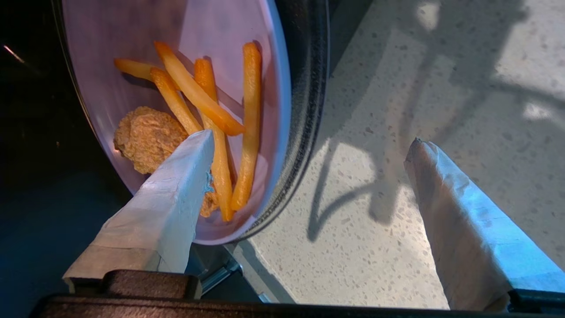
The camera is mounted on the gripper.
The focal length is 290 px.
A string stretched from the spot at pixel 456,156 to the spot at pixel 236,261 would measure 237mm.
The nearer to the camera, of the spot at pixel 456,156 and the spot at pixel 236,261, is the spot at pixel 456,156.
